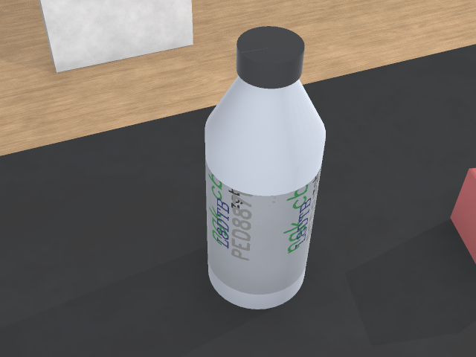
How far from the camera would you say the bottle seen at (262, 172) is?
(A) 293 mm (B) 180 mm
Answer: A
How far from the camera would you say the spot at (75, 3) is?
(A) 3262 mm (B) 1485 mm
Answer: B
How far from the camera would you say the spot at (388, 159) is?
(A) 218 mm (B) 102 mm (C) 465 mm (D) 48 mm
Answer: C
